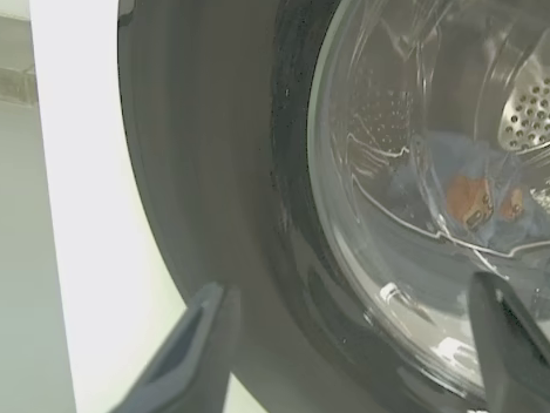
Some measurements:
Query: Estimate the real-world distance between the point at (151, 318) and the point at (165, 97). Reply in plain English.
Result: Around 17.9 cm, point to point.
Query: depth of the point at (251, 268)
Reply in plain English.
Result: Maybe 32.8 cm.
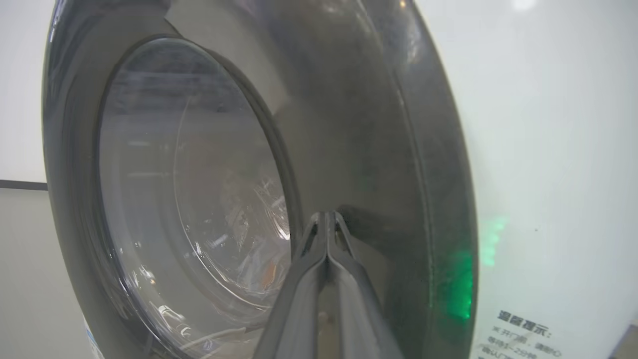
Query: Estimate the real-world distance between the point at (533, 233) and the point at (560, 273). Reply in plain English.
Result: Around 1.5 cm, point to point.
Query: depth of the point at (579, 302)
Reply in plain English.
Result: Maybe 7.7 cm.
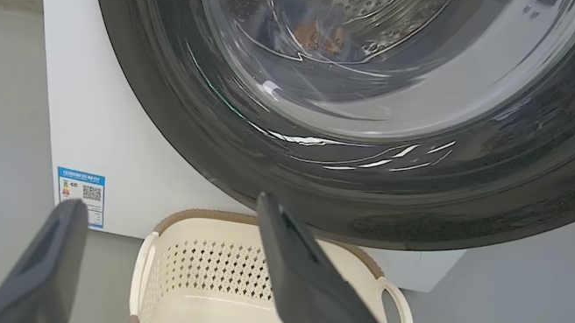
Query: Estimate the real-world distance between the point at (514, 224) and the point at (194, 298). Reply in plain English.
Result: Around 38.5 cm, point to point.
Query: depth of the point at (212, 49)
Reply in plain English.
Result: Maybe 42.1 cm.
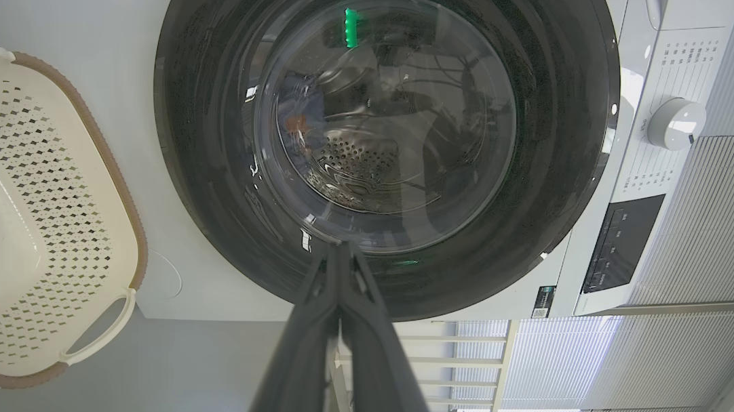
Query: Estimate the real-world distance between the point at (601, 214) and the control knob @ (675, 123). Reply in plain English.
Result: Around 11.6 cm, point to point.
Query: depth of the control knob @ (675, 123)
Reply in plain English.
Result: Maybe 33.1 cm.
